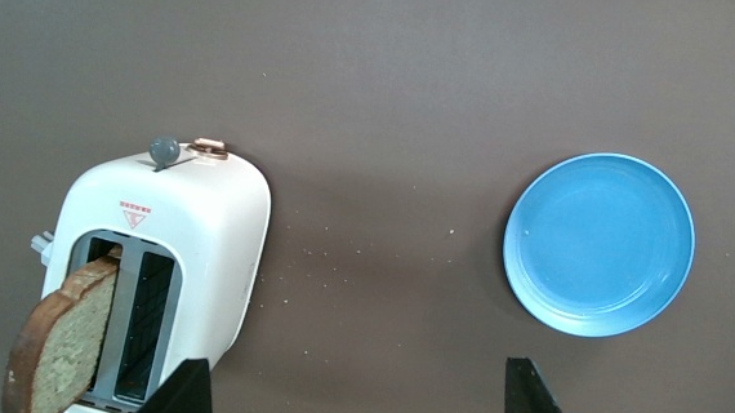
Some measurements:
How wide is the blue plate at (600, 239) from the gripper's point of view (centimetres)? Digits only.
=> 19.7
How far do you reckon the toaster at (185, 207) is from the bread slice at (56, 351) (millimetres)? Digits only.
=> 126
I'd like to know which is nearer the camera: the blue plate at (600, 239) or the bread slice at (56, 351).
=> bread slice
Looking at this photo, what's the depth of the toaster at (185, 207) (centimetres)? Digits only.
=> 37.2
